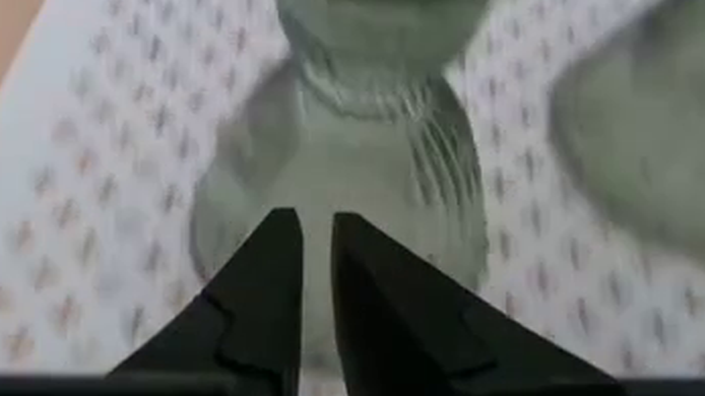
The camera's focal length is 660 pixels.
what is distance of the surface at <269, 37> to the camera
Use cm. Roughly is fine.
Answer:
I'd say 19 cm.
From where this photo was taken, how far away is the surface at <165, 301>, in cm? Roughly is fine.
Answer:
Around 14 cm.
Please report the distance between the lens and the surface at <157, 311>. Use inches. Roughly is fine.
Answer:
Looks like 6 in.
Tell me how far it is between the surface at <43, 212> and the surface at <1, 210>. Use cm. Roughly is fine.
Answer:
It comes to 1 cm.
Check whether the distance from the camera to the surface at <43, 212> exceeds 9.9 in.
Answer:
No
